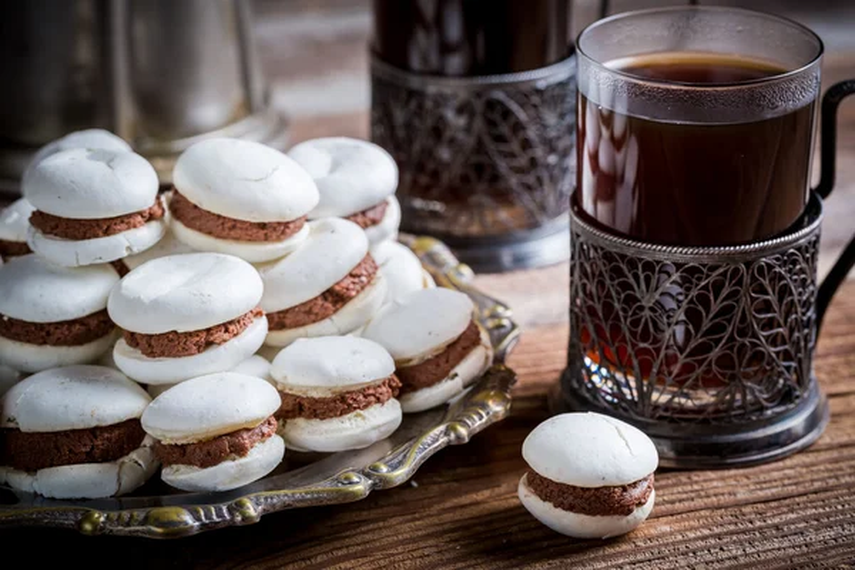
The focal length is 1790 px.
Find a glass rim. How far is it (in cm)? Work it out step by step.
Pixel: (701, 9)
Edge pixels: (576, 43), (824, 49)
Span in the image = √((824 - 576)² + (49 - 43)²) = 248 px
True span ≈ 7.3 cm
Depth = focal length × true span / span in the image = 1790 × 7.3 / 248 = 52.7 cm
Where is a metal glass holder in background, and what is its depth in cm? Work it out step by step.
Pixel: (482, 158)
Edge pixels: (376, 59), (567, 255)
Span in the image = √((567 - 376)² + (255 - 59)²) = 274 px
True span ≈ 10.3 cm
Depth = focal length × true span / span in the image = 1790 × 10.3 / 274 = 67.3 cm
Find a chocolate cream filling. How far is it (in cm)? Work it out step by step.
Pixel: (190, 338)
Edge pixels: (128, 345), (262, 315)
Span in the image = √((262 - 128)² + (345 - 315)²) = 137 px
True span ≈ 3.9 cm
Depth = focal length × true span / span in the image = 1790 × 3.9 / 137 = 51.0 cm
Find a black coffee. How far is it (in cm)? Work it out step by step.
Pixel: (693, 161)
Edge pixels: (579, 158), (807, 164)
Span in the image = √((807 - 579)² + (164 - 158)²) = 228 px
True span ≈ 6.5 cm
Depth = focal length × true span / span in the image = 1790 × 6.5 / 228 = 51.0 cm
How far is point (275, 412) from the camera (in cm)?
51.3
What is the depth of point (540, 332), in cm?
62.5
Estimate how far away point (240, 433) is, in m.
0.495
